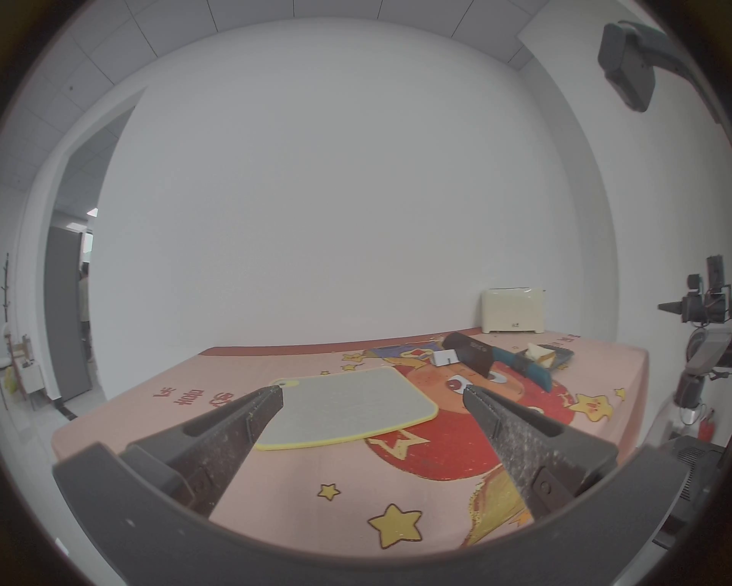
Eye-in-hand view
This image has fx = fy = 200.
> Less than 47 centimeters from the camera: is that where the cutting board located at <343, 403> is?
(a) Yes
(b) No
a
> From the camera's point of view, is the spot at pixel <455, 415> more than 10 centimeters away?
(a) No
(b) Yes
b
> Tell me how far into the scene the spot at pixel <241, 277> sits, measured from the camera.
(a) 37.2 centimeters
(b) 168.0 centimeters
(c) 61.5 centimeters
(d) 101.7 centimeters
c
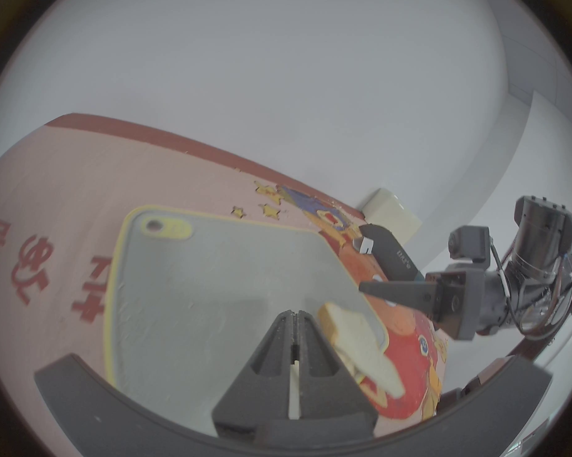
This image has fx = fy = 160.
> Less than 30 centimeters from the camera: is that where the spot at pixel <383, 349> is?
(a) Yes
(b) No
a
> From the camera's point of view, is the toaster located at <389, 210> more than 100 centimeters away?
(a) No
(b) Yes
a
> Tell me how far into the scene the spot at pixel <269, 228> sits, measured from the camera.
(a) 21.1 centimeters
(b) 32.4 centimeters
a
